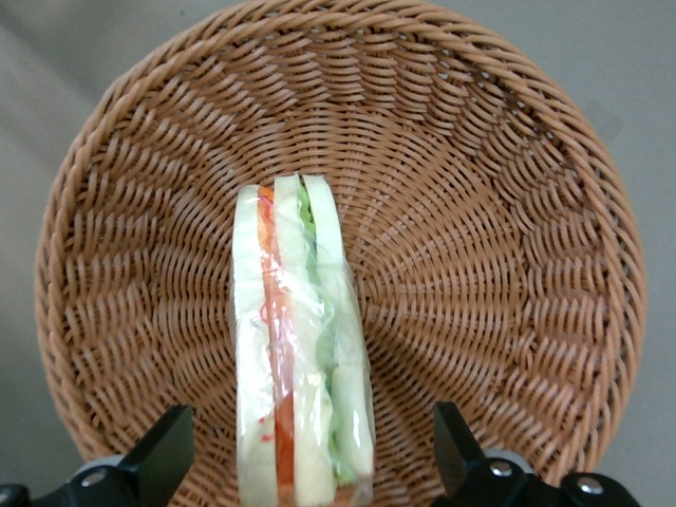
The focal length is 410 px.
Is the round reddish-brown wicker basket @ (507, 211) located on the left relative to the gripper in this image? Nope.
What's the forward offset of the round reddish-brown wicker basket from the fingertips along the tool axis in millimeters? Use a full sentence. Only counting the approach direction, the round reddish-brown wicker basket is forward of the fingertip plane by 73 mm.
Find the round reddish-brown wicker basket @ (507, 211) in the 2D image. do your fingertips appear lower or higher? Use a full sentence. In the 2D image, the fingertips appear lower than the round reddish-brown wicker basket @ (507, 211).
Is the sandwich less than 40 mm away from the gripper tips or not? Yep.
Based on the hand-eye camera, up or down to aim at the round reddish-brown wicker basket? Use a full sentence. As shown by the wrist cam, the gripper reaches the round reddish-brown wicker basket in aim by moving up.
